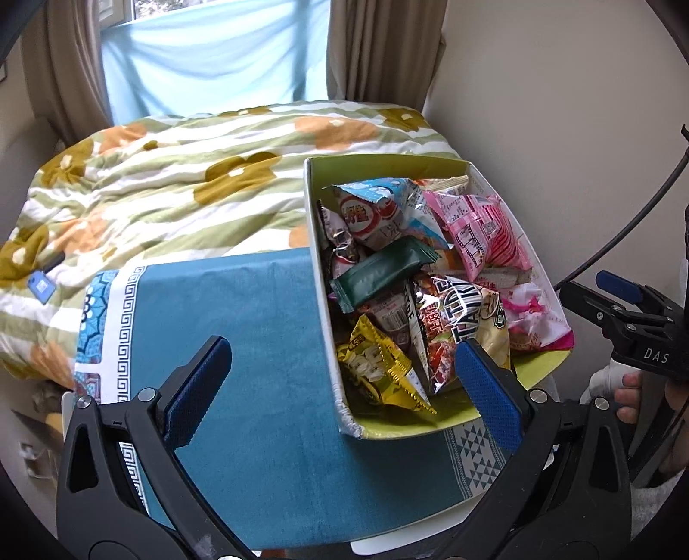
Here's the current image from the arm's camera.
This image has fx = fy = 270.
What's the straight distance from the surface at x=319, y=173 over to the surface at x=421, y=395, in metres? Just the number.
0.252

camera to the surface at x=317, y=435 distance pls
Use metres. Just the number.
0.231

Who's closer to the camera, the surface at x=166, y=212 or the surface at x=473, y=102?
surface at x=166, y=212

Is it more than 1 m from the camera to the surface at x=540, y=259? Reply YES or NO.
NO.

